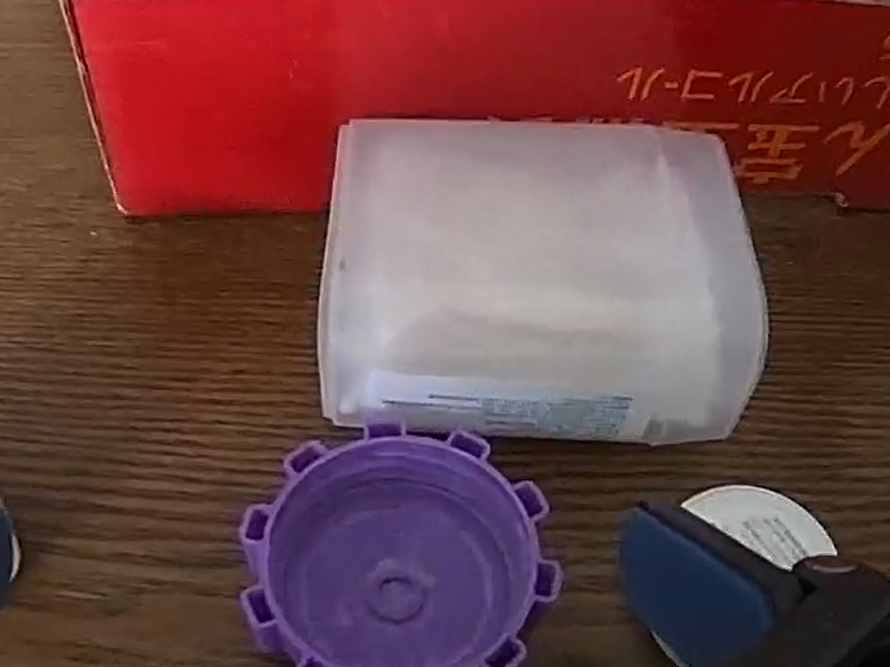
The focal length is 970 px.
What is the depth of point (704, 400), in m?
0.173
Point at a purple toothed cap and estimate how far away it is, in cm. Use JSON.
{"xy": [399, 573], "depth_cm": 15.9}
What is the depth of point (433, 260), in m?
0.178
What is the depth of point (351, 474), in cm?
16.9
